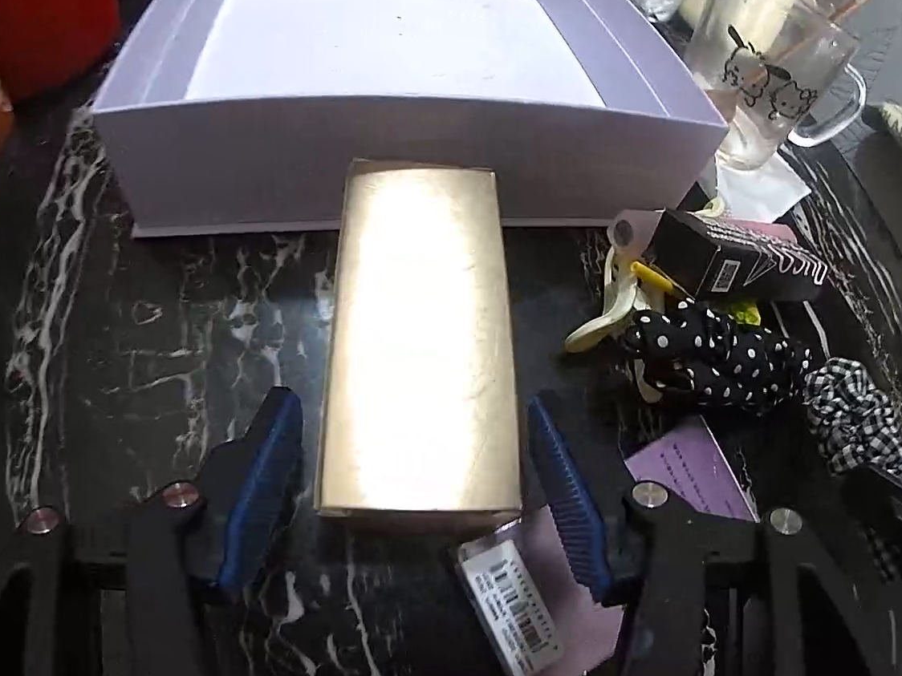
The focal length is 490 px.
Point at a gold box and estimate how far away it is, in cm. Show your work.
Pixel: (422, 338)
Endpoints: (331, 338), (513, 353)
Apparent size = sqrt((513 - 331)^2 + (353 - 338)^2) = 183 px
True size ≈ 4.3 cm
Depth = focal length * true size / apparent size = 490 * 4.3 / 183 = 11.5 cm
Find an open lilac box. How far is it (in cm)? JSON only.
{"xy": [404, 49], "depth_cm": 24.1}
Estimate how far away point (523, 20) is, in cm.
27.8
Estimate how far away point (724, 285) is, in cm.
12.7
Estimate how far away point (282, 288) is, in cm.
16.1
